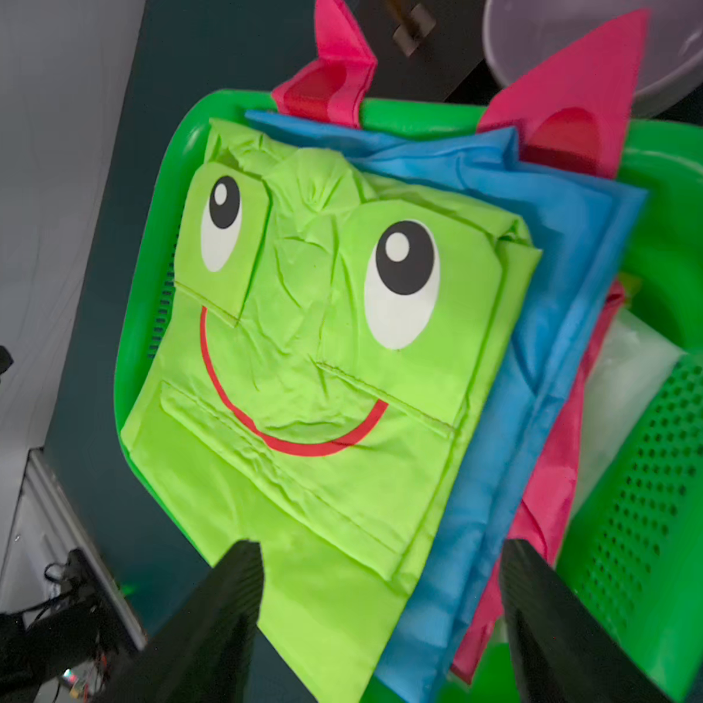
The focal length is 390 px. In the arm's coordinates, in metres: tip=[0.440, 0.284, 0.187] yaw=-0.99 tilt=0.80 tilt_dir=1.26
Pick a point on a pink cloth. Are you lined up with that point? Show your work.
Pink cloth: at (548, 496)
Spot straight below the gripper: (475, 499)
Gap right in the picture ≈ 0.025 m
Gap up in the picture ≈ -0.001 m
Picture right, in the arm's axes = (cos(yaw), sin(yaw)) = (cos(-0.99), sin(-0.99)) = (0.549, -0.836)
Picture up, in the arm's axes = (-sin(yaw), cos(yaw)) = (0.836, 0.549)
Move = gap right × picture right + gap up × picture up = 0.025 × (0.549, -0.836) + (-0.001) × (0.836, 0.549) = (0.013, -0.021) m
New position = tip + move = (0.440, 0.284) + (0.013, -0.021) = (0.453, 0.263) m
Length of the move = √(0.013² + (-0.021)²) = 0.025 m
Lined up (within 0.02 m)? 0.025 ≥ 0.02, so no
